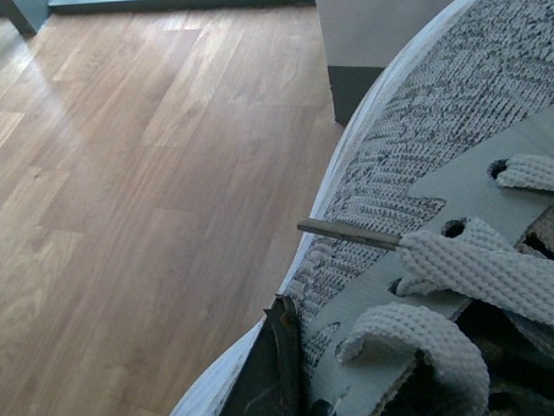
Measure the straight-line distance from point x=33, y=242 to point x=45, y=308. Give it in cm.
roughly 14.7 centimeters

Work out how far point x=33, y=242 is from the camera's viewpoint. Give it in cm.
roughly 82.3 centimeters

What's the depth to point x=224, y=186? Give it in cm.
roughly 79.1 centimeters

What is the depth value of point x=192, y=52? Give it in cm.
roughly 104.1 centimeters

